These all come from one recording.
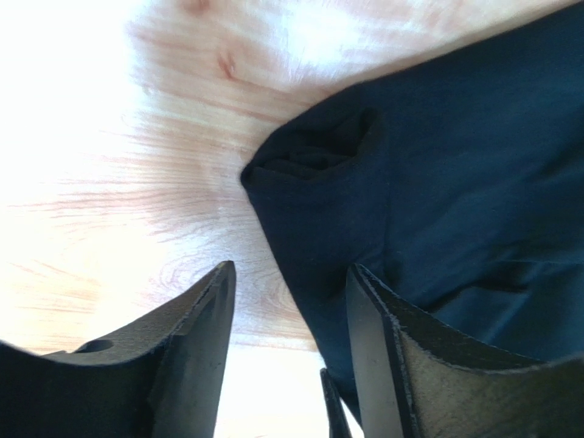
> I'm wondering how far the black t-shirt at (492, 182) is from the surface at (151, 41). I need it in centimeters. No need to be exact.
around 15 centimetres
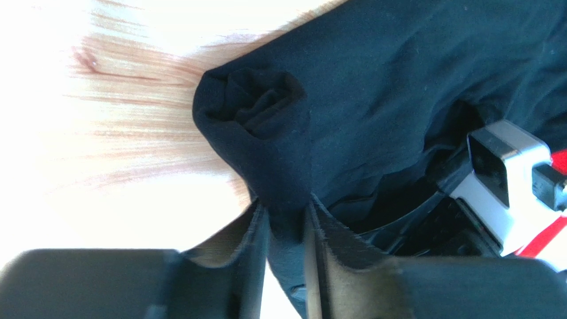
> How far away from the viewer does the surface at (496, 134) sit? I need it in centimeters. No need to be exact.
around 18 centimetres
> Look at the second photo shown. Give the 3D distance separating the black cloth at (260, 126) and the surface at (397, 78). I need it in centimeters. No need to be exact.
around 10 centimetres
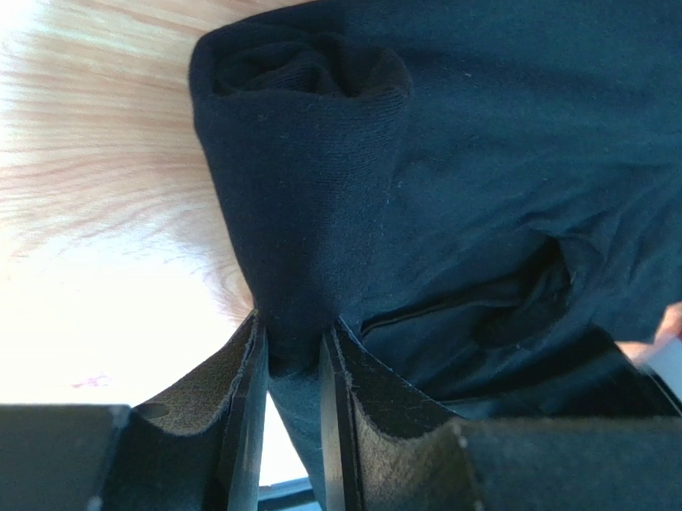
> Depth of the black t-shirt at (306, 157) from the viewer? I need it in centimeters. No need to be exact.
around 11 centimetres
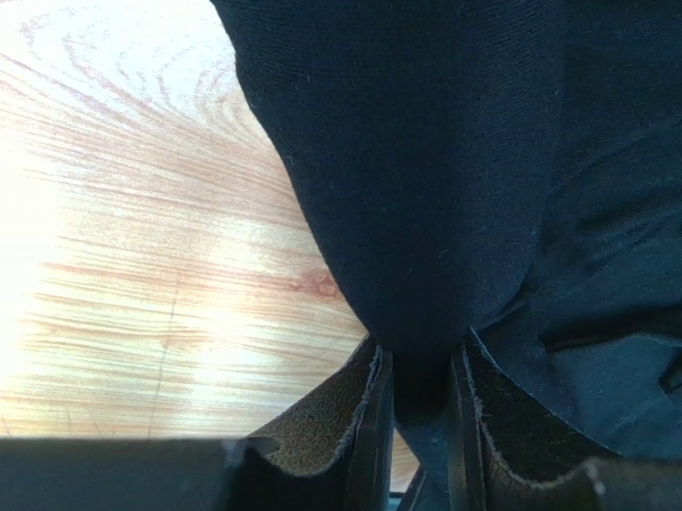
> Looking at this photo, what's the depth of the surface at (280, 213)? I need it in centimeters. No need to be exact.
around 16 centimetres
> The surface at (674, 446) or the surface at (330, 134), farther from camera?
the surface at (674, 446)
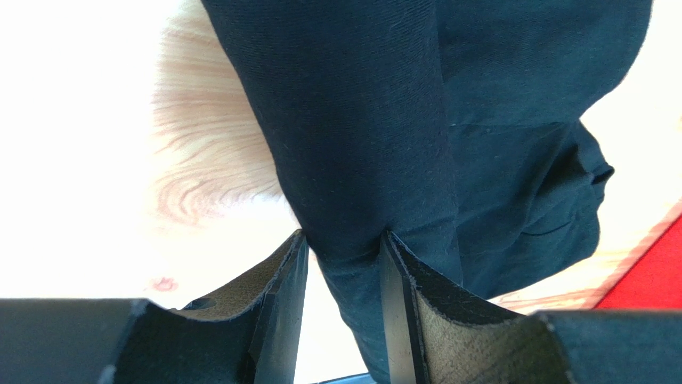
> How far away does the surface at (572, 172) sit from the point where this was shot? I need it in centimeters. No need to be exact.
around 22 centimetres
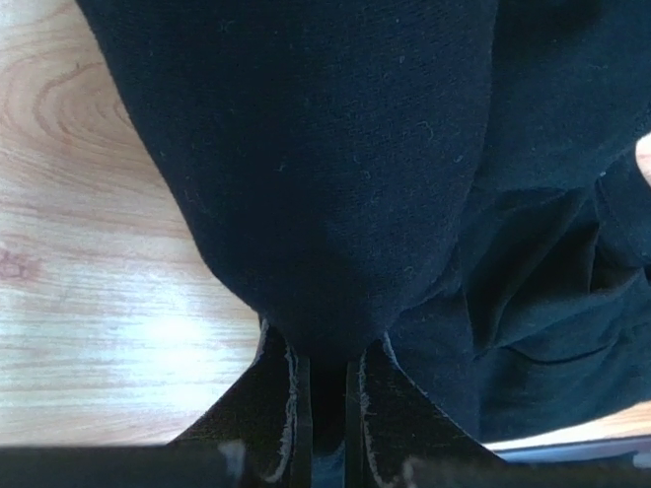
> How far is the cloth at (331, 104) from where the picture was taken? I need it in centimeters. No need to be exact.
around 9 centimetres
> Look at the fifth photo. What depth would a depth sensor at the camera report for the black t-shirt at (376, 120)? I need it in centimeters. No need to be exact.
around 13 centimetres
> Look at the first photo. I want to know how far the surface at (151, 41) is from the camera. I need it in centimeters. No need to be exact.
around 12 centimetres
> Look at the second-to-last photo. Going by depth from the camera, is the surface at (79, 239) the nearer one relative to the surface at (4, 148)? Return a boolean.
false
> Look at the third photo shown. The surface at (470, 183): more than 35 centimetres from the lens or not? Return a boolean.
false
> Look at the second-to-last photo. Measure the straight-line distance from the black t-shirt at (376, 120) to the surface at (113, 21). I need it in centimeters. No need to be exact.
around 9 centimetres
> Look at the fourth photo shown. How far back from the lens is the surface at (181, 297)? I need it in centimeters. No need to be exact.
around 17 centimetres
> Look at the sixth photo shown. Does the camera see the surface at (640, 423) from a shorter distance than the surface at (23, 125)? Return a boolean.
false
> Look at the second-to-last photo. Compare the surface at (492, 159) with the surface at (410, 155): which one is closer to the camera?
the surface at (410, 155)
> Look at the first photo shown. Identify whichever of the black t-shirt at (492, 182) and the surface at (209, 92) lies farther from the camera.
the black t-shirt at (492, 182)
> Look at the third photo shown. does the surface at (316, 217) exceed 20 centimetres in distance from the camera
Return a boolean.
false
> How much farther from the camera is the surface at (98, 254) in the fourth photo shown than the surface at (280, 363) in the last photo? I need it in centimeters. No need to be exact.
6 centimetres
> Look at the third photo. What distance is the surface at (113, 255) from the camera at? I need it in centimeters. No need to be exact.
around 14 centimetres
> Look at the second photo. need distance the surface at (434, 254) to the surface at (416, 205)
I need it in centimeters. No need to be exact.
around 3 centimetres
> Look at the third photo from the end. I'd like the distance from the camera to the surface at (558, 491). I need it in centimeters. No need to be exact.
around 4 centimetres
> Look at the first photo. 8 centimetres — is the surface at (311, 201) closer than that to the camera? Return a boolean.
false
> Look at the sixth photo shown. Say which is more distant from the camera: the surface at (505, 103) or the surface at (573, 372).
the surface at (573, 372)
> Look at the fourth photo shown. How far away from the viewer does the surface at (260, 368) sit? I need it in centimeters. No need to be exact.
around 20 centimetres
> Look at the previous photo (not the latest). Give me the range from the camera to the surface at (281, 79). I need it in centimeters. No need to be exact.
around 11 centimetres
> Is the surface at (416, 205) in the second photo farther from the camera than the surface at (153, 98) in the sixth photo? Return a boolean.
true
